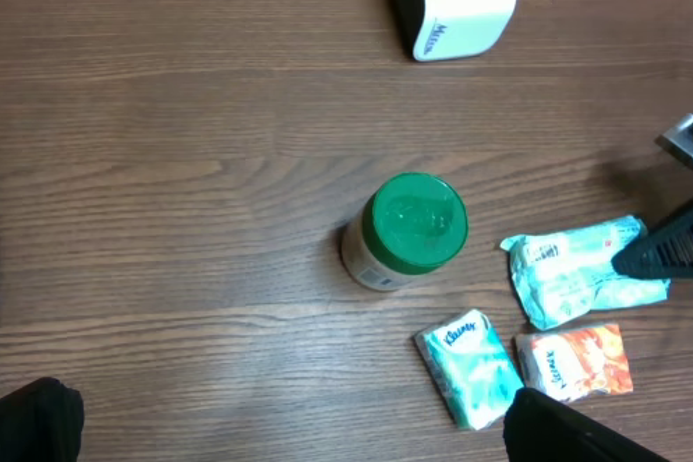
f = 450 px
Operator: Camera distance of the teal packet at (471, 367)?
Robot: 0.325 metres.
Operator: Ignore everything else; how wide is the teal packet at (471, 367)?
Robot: 0.055 metres.
